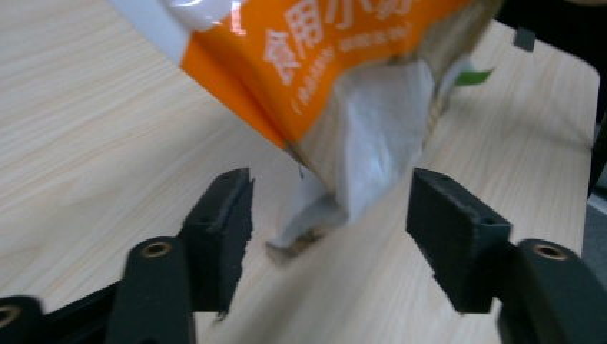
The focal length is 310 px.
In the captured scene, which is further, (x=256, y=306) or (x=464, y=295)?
(x=256, y=306)

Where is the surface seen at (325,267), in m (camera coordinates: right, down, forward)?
(0.011, 0.049, 0.161)

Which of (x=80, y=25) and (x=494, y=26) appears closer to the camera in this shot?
(x=80, y=25)

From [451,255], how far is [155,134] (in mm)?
178

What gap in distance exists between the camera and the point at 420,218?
9.7 centimetres

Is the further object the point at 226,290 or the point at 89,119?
the point at 89,119

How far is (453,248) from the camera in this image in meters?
0.080

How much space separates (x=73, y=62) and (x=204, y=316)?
0.651 feet

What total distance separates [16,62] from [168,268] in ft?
0.787

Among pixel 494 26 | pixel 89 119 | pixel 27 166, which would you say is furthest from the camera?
pixel 494 26

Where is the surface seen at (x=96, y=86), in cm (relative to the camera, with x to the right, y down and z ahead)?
(-13.9, -5.7, 20.7)

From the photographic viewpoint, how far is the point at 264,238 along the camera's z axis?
16.5 centimetres

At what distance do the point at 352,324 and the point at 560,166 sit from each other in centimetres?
20.6

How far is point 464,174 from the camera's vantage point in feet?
0.702

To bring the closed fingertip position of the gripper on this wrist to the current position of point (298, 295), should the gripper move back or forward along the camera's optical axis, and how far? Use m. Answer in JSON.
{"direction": "forward", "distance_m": 0.038}

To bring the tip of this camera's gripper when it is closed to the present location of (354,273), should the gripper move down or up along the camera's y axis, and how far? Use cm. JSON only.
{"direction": "down", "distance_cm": 4.5}

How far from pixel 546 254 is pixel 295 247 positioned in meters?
0.116

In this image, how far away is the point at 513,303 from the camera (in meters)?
0.068

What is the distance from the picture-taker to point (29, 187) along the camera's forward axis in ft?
0.526

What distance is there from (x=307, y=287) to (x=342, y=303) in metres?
0.019

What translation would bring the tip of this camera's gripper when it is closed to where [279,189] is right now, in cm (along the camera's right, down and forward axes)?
(-2.4, 0.3, 7.0)

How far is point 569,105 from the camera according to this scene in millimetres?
284

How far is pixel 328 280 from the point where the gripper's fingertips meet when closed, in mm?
65

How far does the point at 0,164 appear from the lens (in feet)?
0.541

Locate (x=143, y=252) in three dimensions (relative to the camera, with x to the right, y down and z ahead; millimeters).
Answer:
(-34, 17, 66)

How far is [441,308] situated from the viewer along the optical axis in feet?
0.519

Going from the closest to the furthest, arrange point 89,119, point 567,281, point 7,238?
point 567,281, point 7,238, point 89,119
